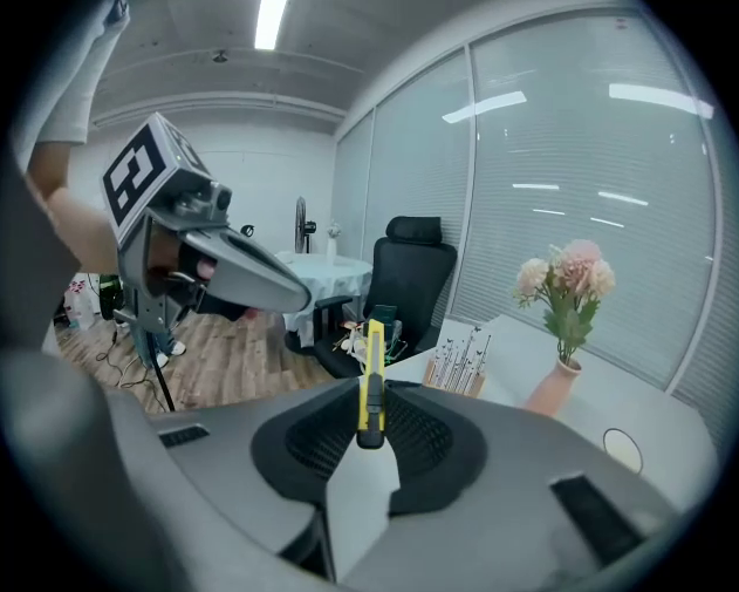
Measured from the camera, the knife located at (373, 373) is 12.5 cm away.
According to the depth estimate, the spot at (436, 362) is 30.0 cm from the camera.
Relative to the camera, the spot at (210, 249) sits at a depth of 8.9 cm.
